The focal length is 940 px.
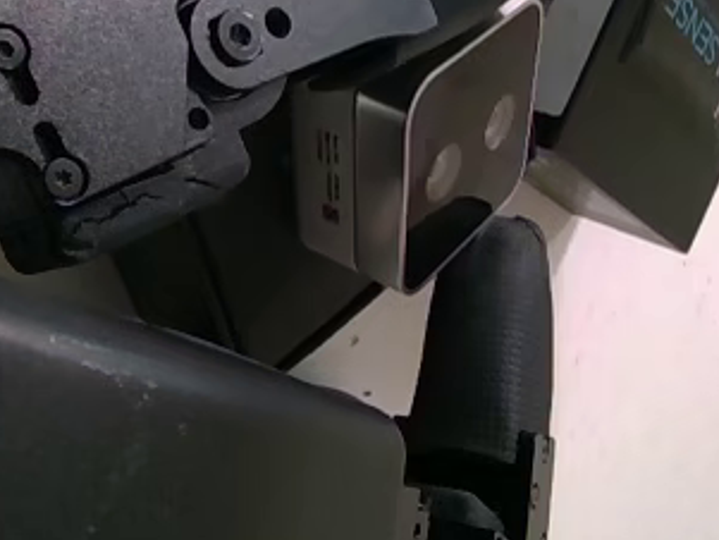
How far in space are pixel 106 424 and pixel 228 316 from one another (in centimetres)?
8.0

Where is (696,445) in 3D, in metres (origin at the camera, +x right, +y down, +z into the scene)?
(0.152, 0.078, 0.437)

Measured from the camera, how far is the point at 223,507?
2.96 inches

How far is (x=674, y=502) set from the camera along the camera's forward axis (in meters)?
0.442

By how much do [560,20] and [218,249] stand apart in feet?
0.388

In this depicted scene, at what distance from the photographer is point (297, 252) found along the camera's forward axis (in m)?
0.151

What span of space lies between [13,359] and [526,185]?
22.4cm

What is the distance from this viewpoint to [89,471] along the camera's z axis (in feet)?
0.216

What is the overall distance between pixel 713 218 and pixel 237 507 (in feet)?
1.107

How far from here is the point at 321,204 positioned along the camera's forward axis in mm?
142

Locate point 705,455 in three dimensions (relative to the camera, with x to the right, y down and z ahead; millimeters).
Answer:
(161, 85, 451)

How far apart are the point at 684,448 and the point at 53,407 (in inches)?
15.99

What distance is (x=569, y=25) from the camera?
0.710ft

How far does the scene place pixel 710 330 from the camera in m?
0.408

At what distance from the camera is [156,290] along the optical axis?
15.9 cm

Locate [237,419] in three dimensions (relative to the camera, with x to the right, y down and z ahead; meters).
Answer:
(-0.010, 0.012, 0.076)

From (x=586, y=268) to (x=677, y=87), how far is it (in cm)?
8.8

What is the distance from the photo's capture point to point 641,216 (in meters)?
0.253
